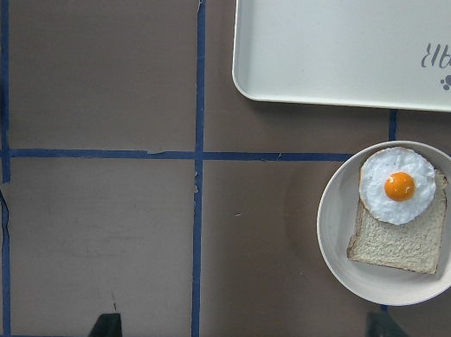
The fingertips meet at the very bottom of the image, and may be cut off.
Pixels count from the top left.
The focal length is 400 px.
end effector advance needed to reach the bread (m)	0.33
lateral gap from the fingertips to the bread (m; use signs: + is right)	0.23
